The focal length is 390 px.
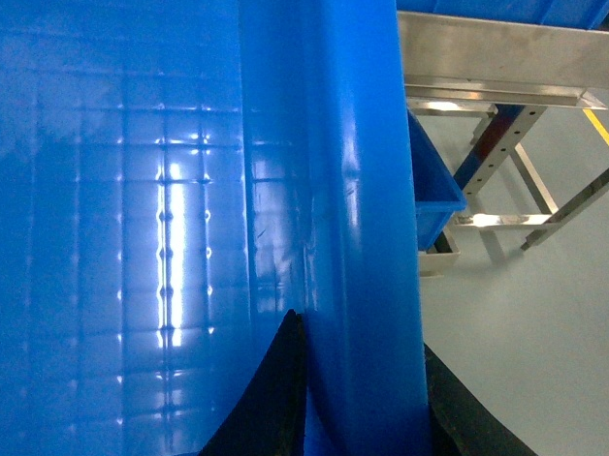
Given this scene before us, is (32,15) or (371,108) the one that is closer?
(371,108)

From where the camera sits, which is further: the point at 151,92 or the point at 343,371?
the point at 151,92

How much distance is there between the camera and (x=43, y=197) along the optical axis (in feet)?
0.683

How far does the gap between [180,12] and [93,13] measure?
56 millimetres

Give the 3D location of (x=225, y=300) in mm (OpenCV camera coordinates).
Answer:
(-43, 40, 211)

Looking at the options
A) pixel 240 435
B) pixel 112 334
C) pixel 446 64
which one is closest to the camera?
pixel 240 435

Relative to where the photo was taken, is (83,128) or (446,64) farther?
(446,64)

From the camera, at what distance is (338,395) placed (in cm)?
7.0

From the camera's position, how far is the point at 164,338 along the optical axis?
0.202 meters

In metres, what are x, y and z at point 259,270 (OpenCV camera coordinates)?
(-0.026, 0.025, 0.226)

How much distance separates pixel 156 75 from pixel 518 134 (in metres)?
0.780

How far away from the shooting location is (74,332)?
197 mm

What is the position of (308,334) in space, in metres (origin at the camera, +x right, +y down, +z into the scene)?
(0.001, 0.024, 0.086)

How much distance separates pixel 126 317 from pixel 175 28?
0.178 m

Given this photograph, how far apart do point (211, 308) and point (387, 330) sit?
15.7cm

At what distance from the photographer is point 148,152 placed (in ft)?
0.702

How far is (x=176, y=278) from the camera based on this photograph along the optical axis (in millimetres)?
211

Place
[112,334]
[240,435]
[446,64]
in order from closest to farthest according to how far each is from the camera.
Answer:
[240,435] → [112,334] → [446,64]

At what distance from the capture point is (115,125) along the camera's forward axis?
215 millimetres

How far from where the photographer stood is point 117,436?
191 millimetres

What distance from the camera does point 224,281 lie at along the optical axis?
214 mm

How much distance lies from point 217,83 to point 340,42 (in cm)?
18.1

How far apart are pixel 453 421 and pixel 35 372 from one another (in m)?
0.212
